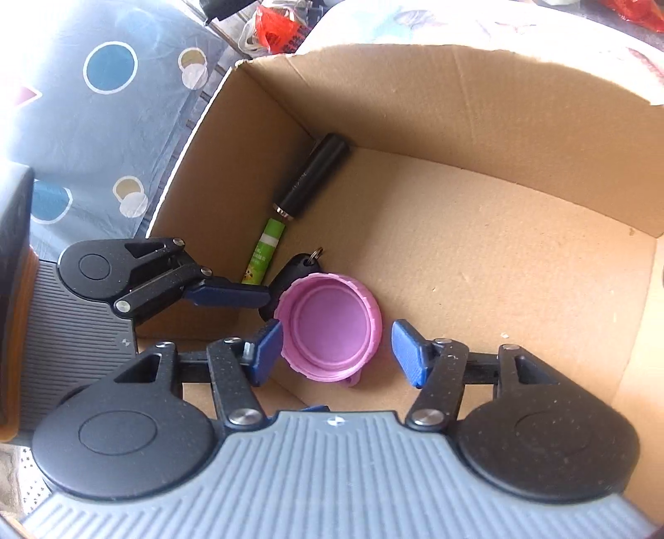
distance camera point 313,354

21.1 cm.

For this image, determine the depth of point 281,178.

25.8 cm.

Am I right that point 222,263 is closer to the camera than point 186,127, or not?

Yes.

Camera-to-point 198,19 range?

95.1 cm.

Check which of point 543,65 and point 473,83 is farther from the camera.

Point 473,83.

